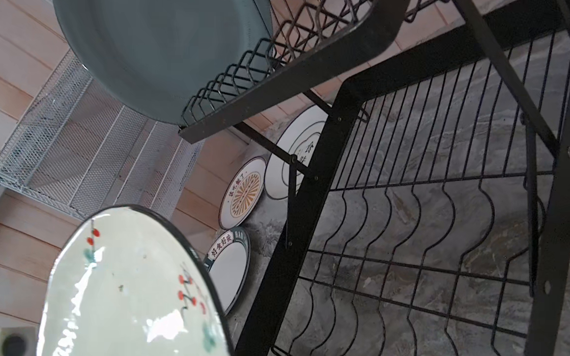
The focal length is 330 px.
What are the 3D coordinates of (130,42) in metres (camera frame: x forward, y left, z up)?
(0.321, 0.149, 0.121)

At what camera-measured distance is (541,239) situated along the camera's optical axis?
0.213 metres

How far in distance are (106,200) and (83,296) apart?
17.13 inches

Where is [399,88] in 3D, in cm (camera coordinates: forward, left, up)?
(48.3, -15.8, 11.6)

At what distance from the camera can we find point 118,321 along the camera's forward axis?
20.8 centimetres

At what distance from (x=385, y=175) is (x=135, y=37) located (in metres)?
0.331

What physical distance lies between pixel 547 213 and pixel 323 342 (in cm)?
25.1

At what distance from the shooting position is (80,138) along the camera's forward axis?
0.709m

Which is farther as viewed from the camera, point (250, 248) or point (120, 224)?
point (250, 248)

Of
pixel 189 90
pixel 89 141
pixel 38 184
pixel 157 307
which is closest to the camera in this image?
pixel 157 307

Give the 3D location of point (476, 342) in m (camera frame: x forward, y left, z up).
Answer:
(0.271, -0.159, -0.129)

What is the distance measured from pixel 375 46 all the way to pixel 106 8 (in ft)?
0.914

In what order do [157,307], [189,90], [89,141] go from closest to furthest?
[157,307] < [189,90] < [89,141]

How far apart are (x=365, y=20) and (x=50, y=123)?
0.659 meters

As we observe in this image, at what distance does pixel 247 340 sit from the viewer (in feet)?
1.299

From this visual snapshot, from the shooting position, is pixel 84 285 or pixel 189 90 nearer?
pixel 84 285

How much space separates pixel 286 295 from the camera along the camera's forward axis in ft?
1.421

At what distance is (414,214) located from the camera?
0.384 metres

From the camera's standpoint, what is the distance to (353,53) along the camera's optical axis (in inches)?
6.22

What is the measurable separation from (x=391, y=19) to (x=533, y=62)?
309 millimetres

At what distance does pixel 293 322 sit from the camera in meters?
0.445

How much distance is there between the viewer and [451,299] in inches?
11.78

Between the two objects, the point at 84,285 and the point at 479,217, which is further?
the point at 479,217
